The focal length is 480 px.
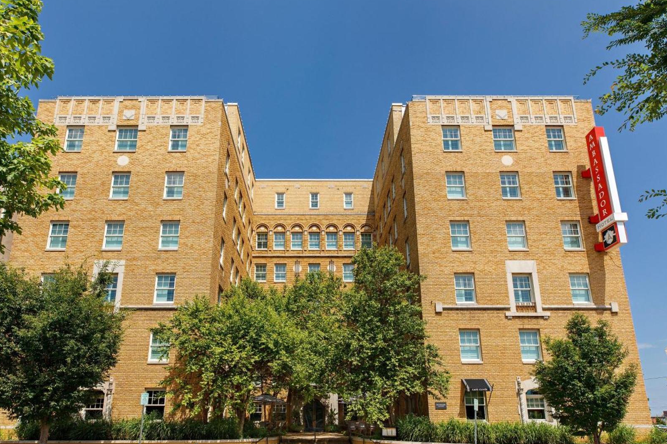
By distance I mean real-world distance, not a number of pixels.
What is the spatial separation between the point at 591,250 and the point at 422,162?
11.3 meters

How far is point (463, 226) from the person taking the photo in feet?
99.1

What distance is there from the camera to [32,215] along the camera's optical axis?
30.9ft

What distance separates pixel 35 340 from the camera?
1846 cm

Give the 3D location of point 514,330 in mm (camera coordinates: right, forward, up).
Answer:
(10234, 27806, -6144)

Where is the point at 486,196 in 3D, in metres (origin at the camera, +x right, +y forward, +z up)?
(9.51, 30.67, 1.62)

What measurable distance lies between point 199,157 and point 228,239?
6.58m

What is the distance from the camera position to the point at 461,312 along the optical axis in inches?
1105

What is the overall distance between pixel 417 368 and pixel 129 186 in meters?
20.9

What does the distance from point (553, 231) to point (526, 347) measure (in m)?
7.29

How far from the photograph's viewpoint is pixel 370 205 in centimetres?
5281

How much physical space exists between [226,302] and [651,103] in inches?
865

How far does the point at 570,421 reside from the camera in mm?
19370

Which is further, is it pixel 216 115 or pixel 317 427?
pixel 317 427

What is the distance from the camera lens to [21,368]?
18579 mm

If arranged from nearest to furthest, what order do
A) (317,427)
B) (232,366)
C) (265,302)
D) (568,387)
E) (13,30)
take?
(13,30) < (568,387) < (232,366) < (265,302) < (317,427)

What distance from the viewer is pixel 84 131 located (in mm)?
31995

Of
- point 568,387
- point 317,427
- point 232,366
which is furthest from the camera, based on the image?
point 317,427

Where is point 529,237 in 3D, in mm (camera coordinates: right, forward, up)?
(11825, 29745, -938)

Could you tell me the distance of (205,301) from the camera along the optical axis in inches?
963

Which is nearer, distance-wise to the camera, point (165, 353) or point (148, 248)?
point (165, 353)

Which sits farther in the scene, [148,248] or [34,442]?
[148,248]

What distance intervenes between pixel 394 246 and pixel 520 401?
520 inches
